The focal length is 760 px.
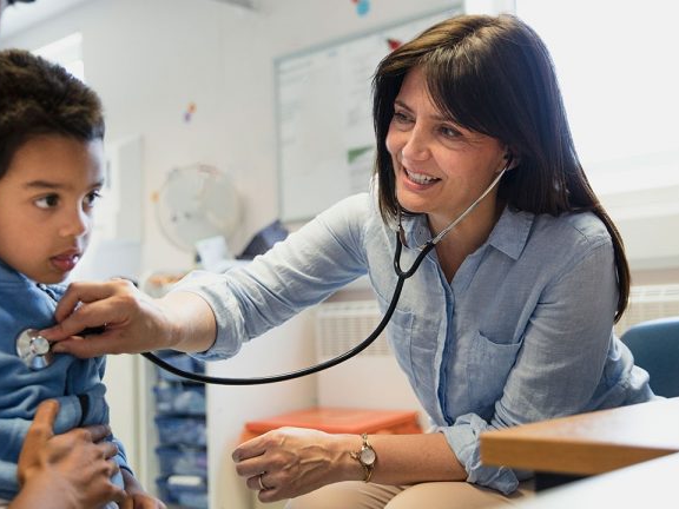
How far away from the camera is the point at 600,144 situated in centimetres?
261

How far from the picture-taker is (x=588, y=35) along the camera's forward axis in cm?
265

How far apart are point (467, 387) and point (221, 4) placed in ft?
9.40

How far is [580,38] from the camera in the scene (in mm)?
2675

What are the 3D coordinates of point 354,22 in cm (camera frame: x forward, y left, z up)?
(318, -6, 97)

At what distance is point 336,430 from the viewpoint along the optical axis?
241 centimetres

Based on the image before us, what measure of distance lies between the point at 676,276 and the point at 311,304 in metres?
1.38

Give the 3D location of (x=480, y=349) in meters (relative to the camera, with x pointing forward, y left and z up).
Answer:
(1.28, -0.24, -0.16)

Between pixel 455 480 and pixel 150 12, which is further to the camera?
pixel 150 12

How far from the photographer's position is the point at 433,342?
4.38 ft

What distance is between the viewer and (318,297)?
1.50 metres

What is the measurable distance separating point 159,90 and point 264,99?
2.43ft

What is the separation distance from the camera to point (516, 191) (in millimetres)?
1318

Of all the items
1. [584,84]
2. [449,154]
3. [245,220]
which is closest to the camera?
[449,154]

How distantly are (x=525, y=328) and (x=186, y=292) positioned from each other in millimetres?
586

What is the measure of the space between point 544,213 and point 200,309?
61 cm

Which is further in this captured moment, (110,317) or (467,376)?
(467,376)

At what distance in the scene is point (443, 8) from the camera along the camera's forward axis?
9.51 ft

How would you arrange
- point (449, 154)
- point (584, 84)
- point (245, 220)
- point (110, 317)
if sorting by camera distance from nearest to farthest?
point (110, 317) → point (449, 154) → point (584, 84) → point (245, 220)

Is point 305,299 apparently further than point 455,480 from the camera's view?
Yes

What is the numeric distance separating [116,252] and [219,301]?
262 centimetres

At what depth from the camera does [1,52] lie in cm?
104

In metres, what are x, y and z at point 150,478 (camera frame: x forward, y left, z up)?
(2.90, 0.73, -0.87)
